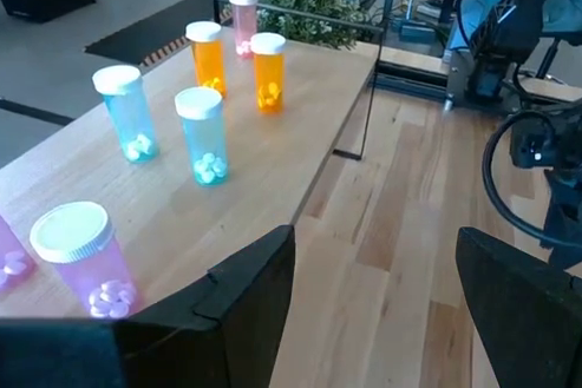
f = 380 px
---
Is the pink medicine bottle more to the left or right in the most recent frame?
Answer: left
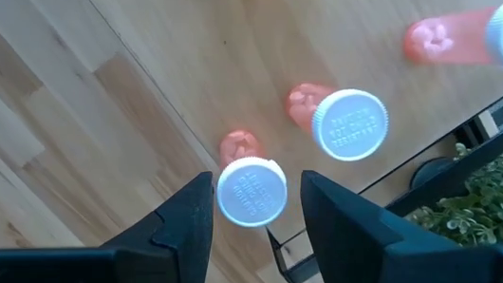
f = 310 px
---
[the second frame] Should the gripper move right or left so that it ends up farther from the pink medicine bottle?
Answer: left
